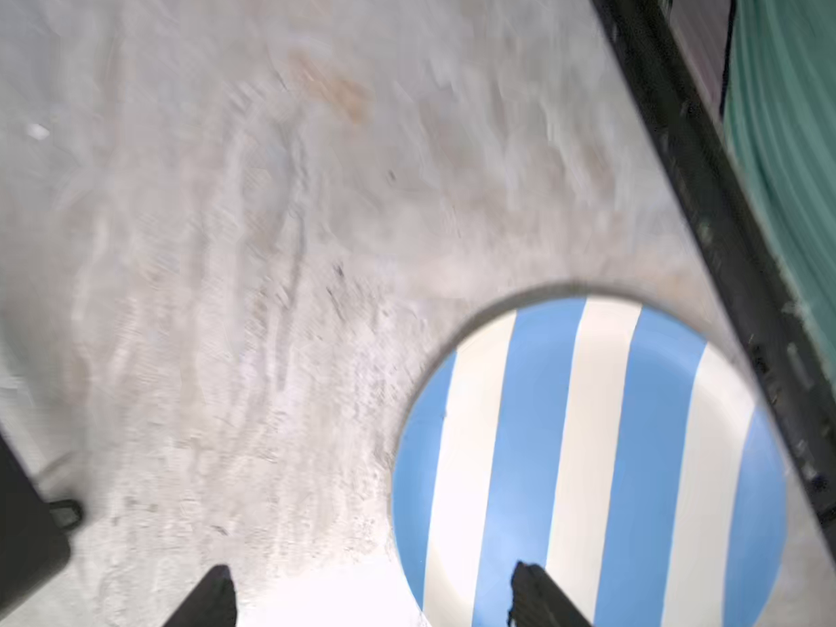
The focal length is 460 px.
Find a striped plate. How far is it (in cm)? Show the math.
Location: (590, 458)
Edges: (392, 494), (784, 499)
Apparent span = √((784 - 392)² + (499 - 494)²) = 392 px
Actual span ≈ 21.4 cm
Distance from the camera = focal length × actual span / apparent span = 460 × 21.4 / 392 = 25.1 cm
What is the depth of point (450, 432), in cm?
25.4
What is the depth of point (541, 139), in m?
0.26
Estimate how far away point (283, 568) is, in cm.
25.6
